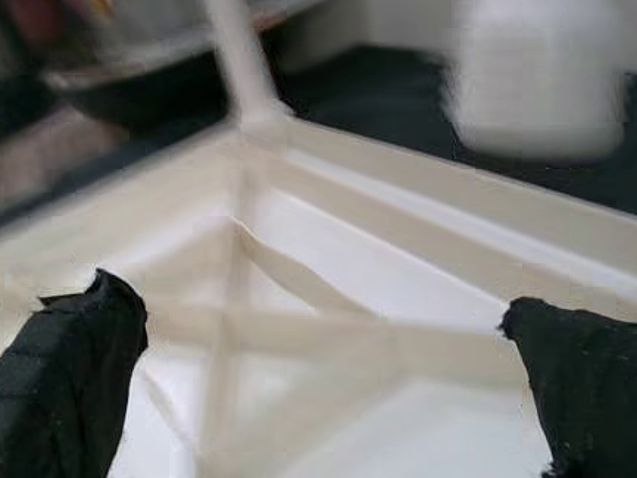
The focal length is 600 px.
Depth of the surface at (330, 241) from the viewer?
About 383 millimetres.

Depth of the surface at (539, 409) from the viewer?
About 96 millimetres.

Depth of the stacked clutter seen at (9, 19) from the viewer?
About 938 millimetres.

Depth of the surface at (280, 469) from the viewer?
About 247 millimetres.

